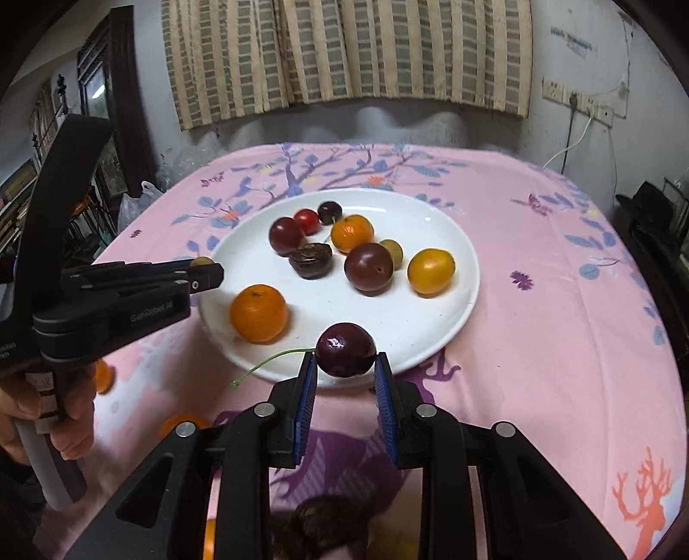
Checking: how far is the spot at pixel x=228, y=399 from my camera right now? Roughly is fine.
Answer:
Roughly 18 cm
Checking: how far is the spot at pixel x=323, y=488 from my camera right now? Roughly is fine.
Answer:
Roughly 13 cm
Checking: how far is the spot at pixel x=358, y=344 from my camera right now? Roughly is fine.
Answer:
Roughly 11 cm
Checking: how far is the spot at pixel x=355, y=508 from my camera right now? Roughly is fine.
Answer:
Roughly 12 cm
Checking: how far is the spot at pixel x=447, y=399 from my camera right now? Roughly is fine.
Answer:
Roughly 16 cm
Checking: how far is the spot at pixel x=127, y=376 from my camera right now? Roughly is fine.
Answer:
Roughly 19 cm
